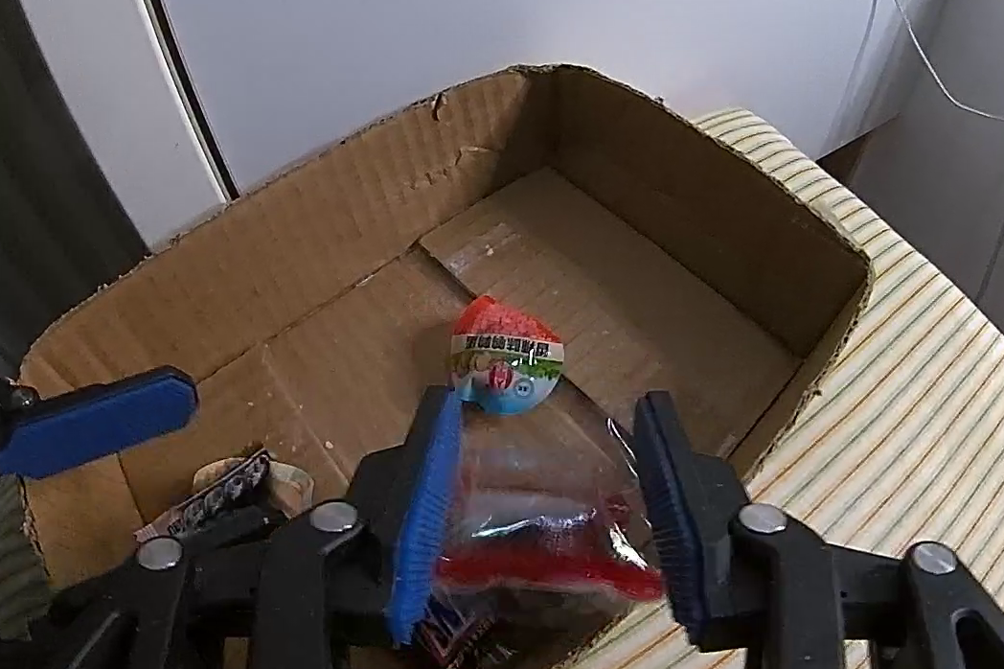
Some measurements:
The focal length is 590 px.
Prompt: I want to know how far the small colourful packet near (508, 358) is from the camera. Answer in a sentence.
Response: Along the camera's viewing axis, the small colourful packet near (508, 358) is 0.194m out.

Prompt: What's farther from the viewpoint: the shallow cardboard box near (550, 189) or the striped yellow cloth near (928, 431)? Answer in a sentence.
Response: Seen from the camera, of the shallow cardboard box near (550, 189) and the striped yellow cloth near (928, 431) the further one is the shallow cardboard box.

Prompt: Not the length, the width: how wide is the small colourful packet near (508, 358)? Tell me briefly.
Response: For the small colourful packet near (508, 358), the width is 0.040m.

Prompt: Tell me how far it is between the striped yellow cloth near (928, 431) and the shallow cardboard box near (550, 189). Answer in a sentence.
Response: The Euclidean distance from the striped yellow cloth near (928, 431) to the shallow cardboard box near (550, 189) measures 0.200m.

